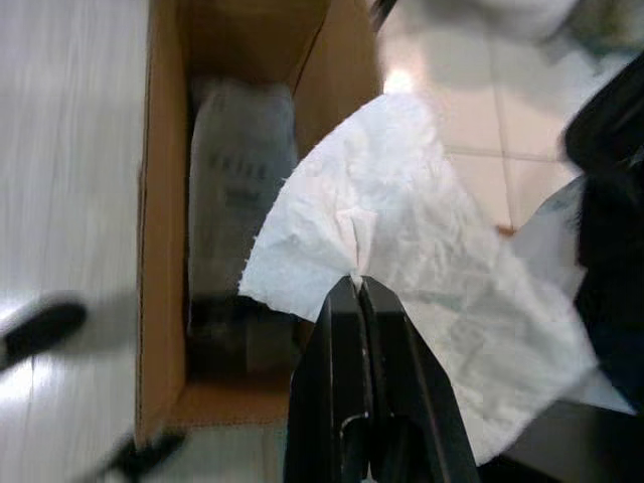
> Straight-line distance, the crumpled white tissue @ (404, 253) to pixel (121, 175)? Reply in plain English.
Approximately 27 inches.
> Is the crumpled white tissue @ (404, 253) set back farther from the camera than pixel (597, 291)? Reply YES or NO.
NO.
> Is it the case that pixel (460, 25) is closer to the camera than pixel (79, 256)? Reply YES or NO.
NO.
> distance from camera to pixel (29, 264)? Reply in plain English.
Pixel (29, 264) sits about 25 inches away.
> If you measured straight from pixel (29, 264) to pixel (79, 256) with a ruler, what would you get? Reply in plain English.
Around 3 inches.
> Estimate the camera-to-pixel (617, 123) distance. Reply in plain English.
Maybe 16 inches.
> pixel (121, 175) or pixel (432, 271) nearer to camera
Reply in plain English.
Pixel (432, 271) is nearer.
